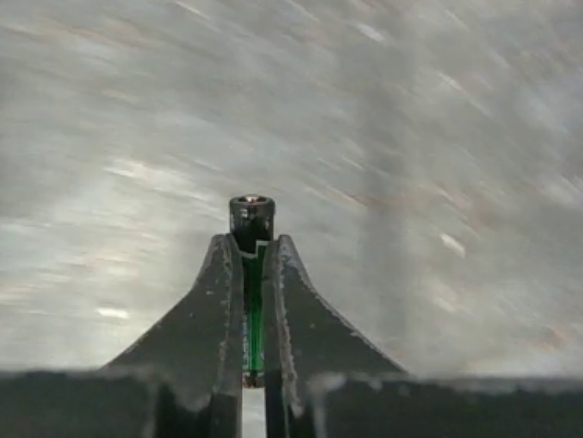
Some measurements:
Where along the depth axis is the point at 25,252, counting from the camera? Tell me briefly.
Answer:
Around 0.237 m.
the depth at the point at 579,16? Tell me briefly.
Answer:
The camera is 0.207 m from the point at 579,16.
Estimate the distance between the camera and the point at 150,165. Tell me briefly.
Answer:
About 0.228 m from the camera.
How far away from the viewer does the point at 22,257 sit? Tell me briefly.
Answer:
Roughly 0.238 m.
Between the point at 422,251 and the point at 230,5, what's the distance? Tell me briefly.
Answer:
Looks like 0.102 m.
